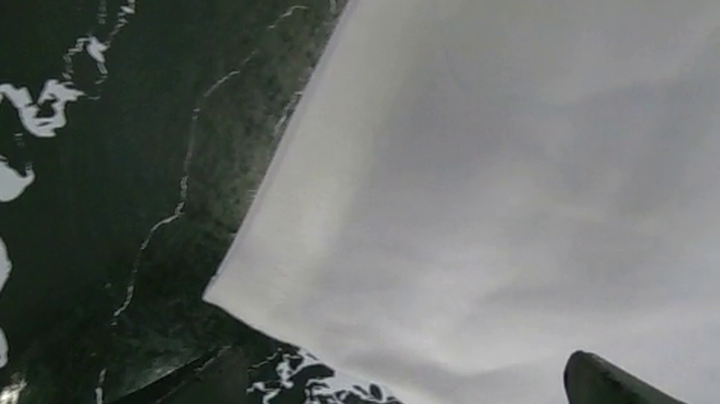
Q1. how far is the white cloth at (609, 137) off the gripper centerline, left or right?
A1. 0.055 metres to the right.

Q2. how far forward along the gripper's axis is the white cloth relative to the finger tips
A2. Still 0.053 metres.

